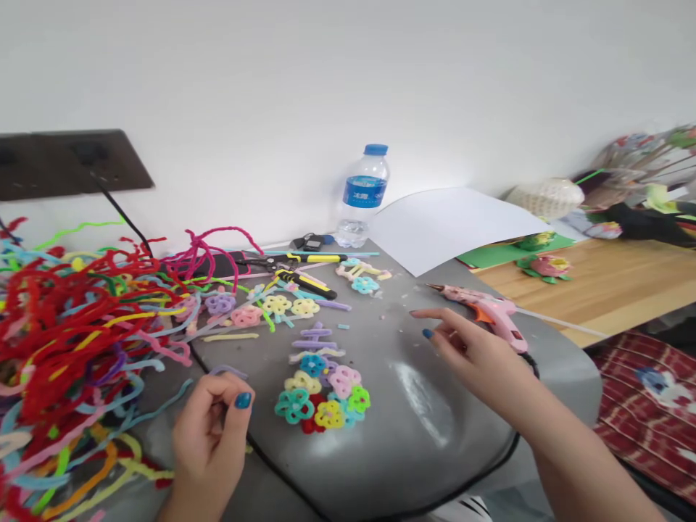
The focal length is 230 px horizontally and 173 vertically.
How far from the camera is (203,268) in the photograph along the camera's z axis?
1.581 ft

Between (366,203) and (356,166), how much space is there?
0.08 metres

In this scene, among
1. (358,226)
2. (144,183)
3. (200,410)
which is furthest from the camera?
(358,226)

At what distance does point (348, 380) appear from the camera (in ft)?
0.83

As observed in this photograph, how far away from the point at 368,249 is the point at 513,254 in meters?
0.30

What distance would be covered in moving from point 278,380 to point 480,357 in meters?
0.21

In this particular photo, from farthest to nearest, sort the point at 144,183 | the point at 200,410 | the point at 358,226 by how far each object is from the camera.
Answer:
the point at 358,226 → the point at 144,183 → the point at 200,410

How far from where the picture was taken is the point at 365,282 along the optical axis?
37.1 cm

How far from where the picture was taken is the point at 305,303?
1.085ft

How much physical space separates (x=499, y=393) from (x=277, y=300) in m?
0.26

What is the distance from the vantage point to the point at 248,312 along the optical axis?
0.934 ft

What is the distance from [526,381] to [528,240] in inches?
16.50

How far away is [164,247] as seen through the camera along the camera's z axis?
34.6 centimetres

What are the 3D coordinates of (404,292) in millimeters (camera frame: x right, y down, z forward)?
(85, 67, 391)

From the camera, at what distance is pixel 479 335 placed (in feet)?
0.82

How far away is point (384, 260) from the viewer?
0.45m

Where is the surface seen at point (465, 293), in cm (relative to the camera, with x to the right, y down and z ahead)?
(16.8, 6.5, 38.5)

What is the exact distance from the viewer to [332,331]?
308 millimetres

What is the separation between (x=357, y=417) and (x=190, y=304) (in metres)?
0.27

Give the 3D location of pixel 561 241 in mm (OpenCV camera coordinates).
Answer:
(438, -55, 598)

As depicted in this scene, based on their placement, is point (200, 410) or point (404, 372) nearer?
point (200, 410)
